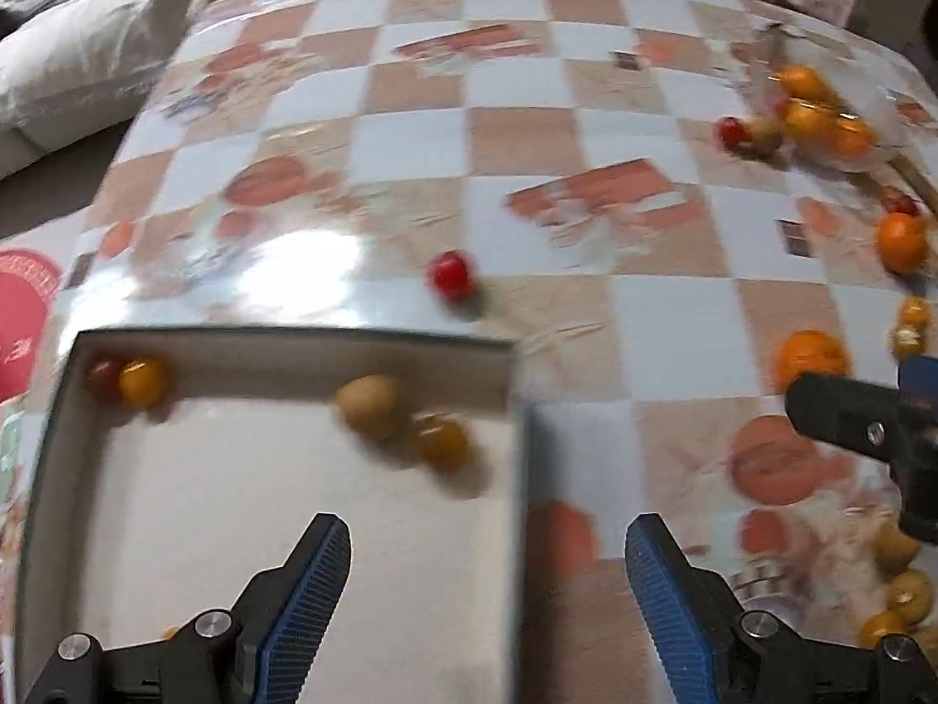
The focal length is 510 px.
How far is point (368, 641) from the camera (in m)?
0.17
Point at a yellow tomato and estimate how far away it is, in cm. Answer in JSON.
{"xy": [442, 442], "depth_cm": 18.2}
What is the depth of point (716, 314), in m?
0.23
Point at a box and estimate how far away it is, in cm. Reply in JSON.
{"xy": [68, 453], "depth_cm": 17.8}
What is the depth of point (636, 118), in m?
0.28
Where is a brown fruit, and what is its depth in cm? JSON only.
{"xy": [371, 405], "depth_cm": 18.2}
